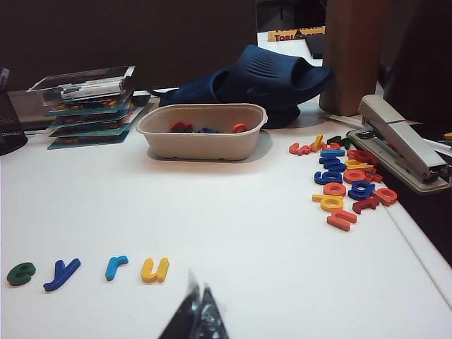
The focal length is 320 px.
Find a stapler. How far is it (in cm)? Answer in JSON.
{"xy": [402, 145], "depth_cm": 37.2}
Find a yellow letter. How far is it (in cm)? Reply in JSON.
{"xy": [155, 269], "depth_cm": 29.9}
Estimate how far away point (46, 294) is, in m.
0.285
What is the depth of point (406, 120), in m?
0.524
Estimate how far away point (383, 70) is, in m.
0.571
